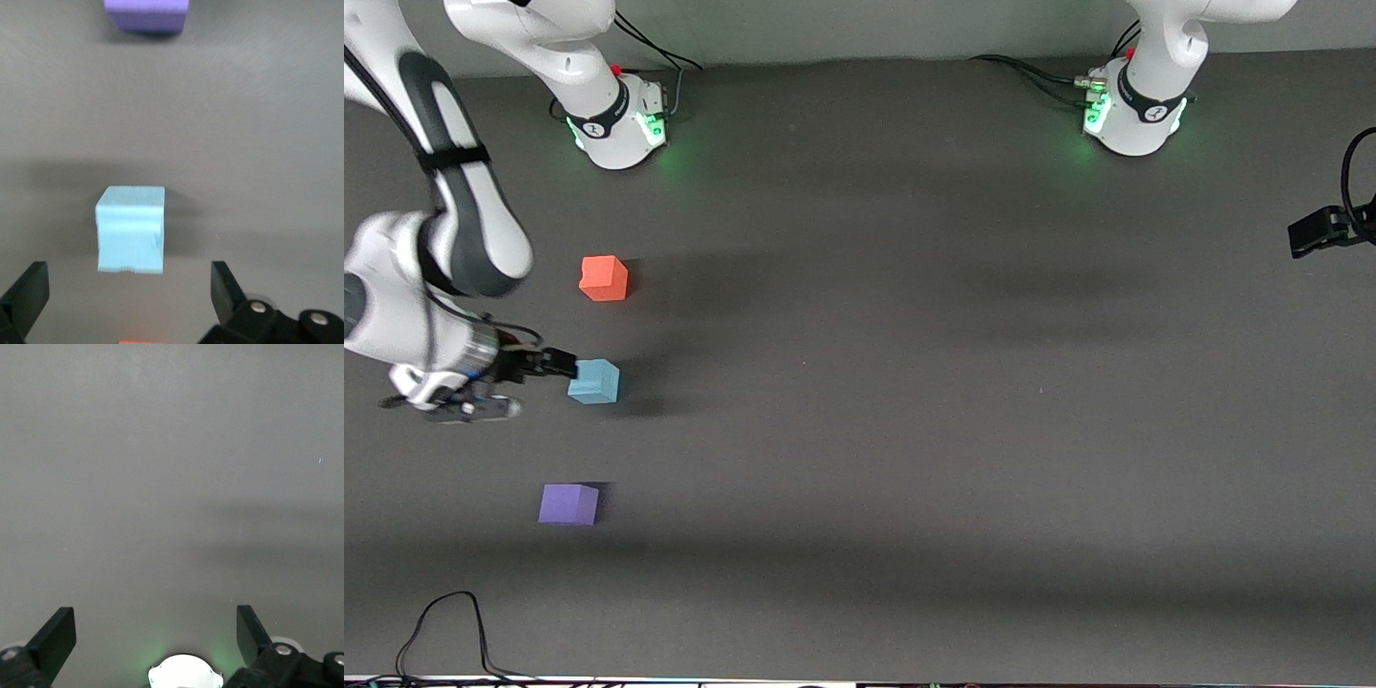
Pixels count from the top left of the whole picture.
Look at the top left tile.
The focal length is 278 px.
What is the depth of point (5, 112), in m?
0.28
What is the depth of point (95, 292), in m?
0.33
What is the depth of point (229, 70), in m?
0.26
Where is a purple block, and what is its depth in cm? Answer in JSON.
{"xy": [147, 16], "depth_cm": 21.7}
